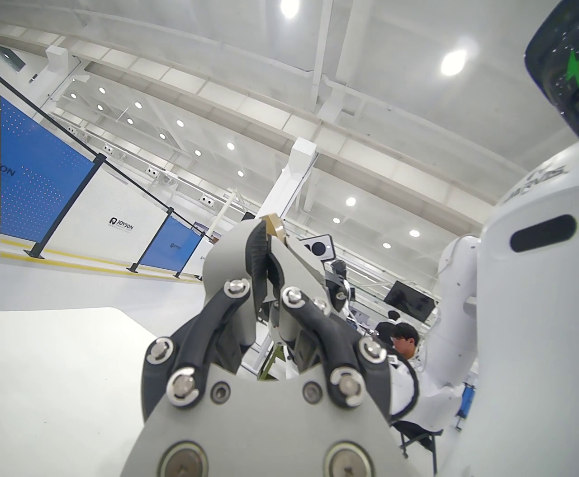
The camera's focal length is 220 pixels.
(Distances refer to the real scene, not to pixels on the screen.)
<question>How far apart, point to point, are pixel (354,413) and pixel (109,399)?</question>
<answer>~47.0 cm</answer>
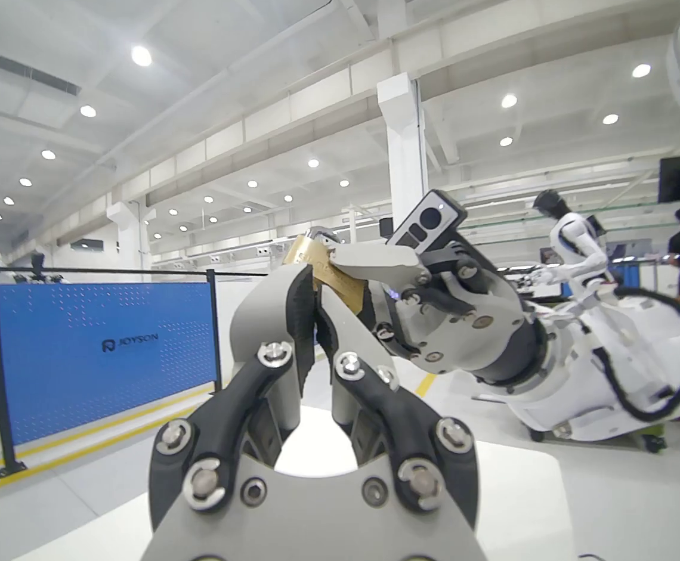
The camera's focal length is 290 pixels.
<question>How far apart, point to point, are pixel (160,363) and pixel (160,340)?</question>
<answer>~16.4 cm</answer>
